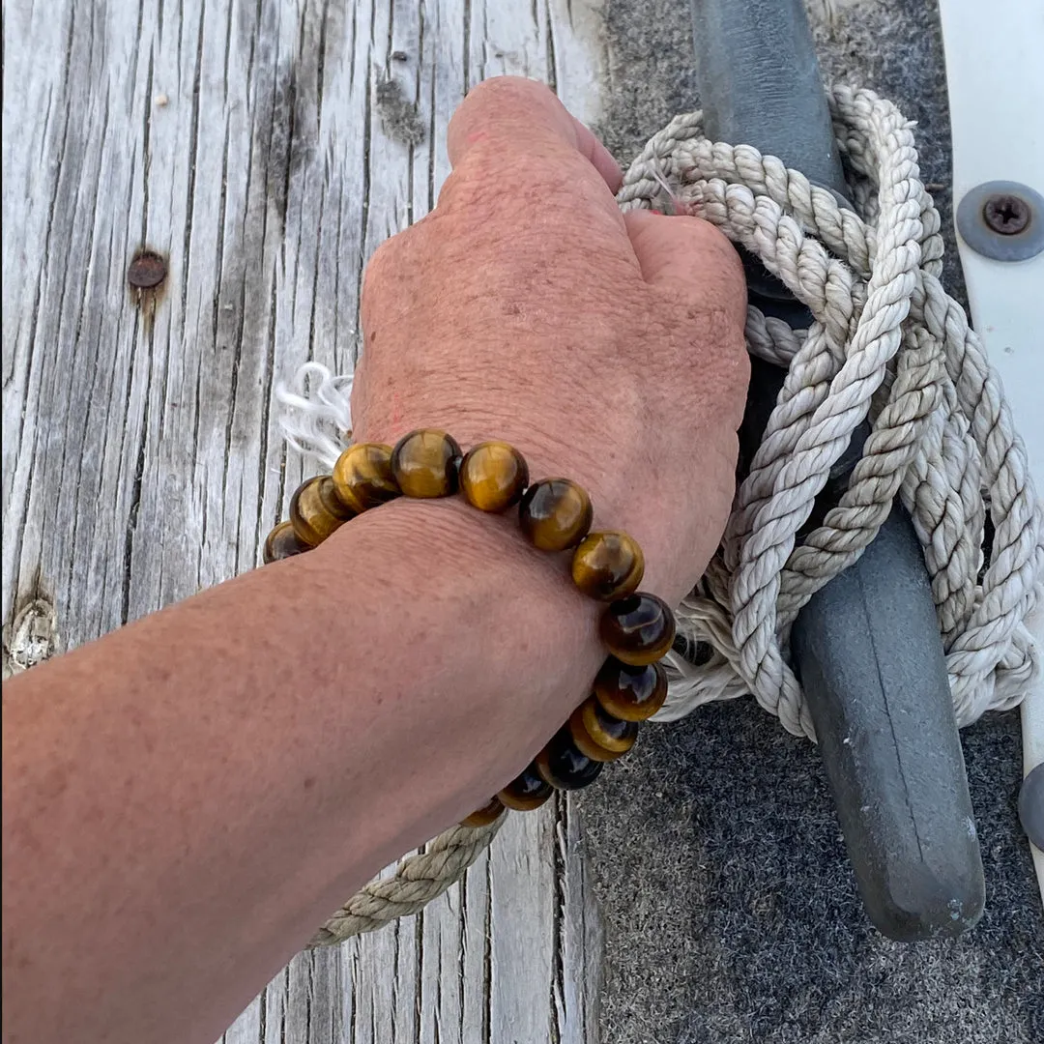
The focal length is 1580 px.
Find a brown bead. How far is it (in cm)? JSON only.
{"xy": [556, 513], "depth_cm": 27.3}
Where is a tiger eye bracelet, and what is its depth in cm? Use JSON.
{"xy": [545, 532], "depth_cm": 27.4}
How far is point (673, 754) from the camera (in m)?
0.386
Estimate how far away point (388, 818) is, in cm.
24.8
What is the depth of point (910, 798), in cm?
30.2
